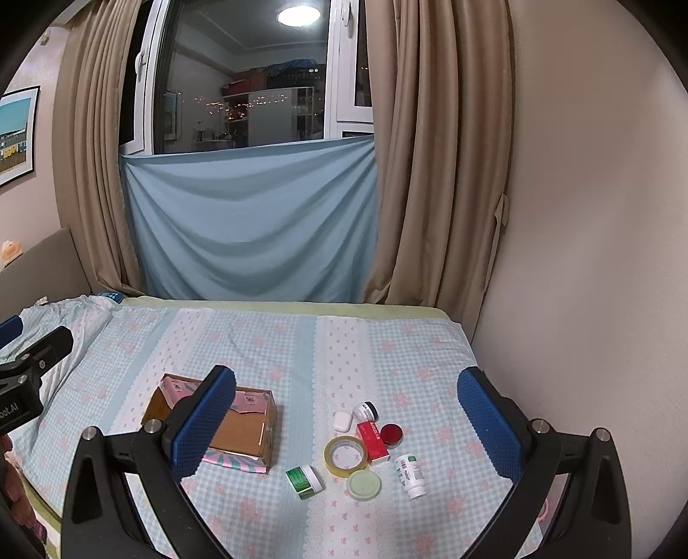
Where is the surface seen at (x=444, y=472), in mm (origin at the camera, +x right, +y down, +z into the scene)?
(226, 407, 470)

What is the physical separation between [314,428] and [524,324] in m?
0.713

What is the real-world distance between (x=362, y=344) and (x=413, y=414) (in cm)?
29.5

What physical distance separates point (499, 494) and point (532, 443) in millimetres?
604

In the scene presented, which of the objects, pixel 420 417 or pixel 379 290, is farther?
pixel 379 290

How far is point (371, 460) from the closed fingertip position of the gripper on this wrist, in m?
0.488

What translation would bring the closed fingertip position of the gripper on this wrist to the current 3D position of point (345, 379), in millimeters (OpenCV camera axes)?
(1, 204, 595)

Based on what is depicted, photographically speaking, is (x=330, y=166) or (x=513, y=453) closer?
(x=513, y=453)

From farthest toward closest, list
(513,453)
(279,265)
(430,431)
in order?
1. (279,265)
2. (430,431)
3. (513,453)

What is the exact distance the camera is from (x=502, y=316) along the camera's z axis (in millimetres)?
846

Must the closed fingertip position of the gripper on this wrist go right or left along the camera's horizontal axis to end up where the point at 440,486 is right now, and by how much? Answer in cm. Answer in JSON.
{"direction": "right", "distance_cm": 21.1}

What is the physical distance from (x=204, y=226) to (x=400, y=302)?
938 mm

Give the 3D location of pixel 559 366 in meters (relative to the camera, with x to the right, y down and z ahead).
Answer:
(0.595, 0.201, 0.533)

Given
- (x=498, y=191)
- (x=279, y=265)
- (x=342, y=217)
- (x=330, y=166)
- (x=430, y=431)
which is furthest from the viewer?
(x=279, y=265)

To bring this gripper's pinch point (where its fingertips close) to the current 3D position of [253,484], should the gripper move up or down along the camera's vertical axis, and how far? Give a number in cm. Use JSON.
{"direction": "down", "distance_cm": 38.3}

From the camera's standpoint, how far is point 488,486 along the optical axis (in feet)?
1.364

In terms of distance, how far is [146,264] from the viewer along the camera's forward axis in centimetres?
114.7

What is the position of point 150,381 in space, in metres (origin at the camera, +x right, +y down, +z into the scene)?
(-0.616, 0.277, 0.636)

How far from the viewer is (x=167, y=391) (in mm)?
554

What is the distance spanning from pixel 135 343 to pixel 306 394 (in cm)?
70.2

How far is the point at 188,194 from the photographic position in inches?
38.52

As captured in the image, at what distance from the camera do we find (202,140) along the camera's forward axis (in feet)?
2.920

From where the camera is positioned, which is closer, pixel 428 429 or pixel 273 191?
pixel 428 429

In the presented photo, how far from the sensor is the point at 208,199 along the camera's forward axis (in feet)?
3.285

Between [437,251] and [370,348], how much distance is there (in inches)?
17.33

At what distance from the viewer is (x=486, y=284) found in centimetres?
92.8

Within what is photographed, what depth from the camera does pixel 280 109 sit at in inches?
33.80
